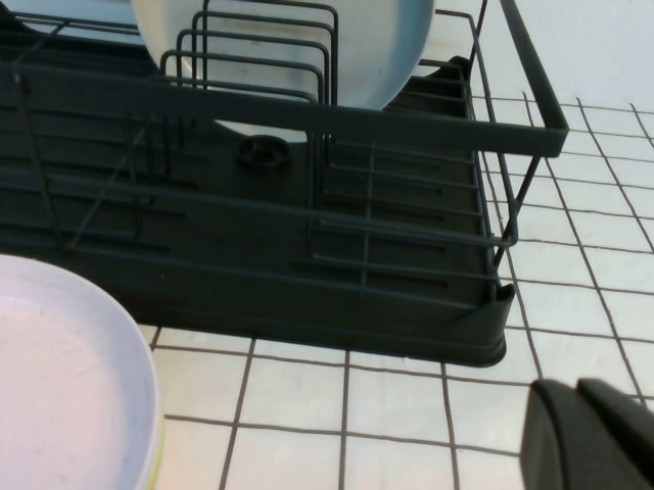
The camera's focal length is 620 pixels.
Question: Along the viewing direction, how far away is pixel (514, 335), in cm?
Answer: Relative to the camera, pixel (514, 335) sits at a depth of 37 centimeters.

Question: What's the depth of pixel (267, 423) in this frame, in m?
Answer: Pixel (267, 423) lies at roughly 0.31 meters from the camera.

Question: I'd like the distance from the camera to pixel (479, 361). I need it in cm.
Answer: The camera sees pixel (479, 361) at a depth of 35 centimeters.

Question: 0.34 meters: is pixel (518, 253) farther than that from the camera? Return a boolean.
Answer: true

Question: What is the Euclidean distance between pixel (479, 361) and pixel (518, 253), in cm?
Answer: The distance of pixel (479, 361) from pixel (518, 253) is about 12 centimeters.

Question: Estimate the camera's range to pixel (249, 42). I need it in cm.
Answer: The estimated depth of pixel (249, 42) from the camera is 43 centimeters.

